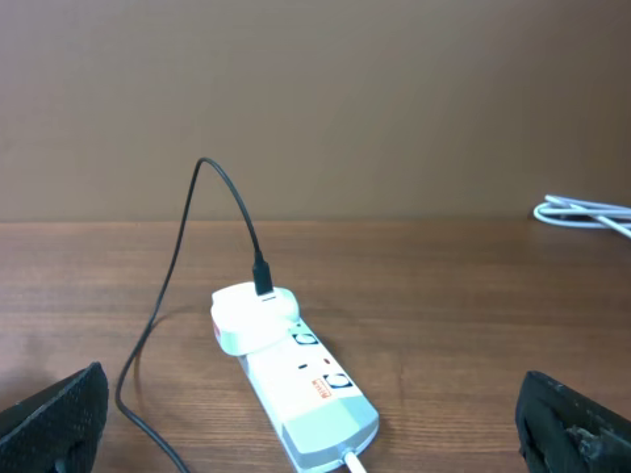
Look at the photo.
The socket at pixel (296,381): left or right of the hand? left
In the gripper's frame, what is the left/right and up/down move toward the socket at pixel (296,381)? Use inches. 0.5 inches left / 6.1 inches down
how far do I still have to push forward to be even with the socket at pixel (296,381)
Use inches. 6.6 inches
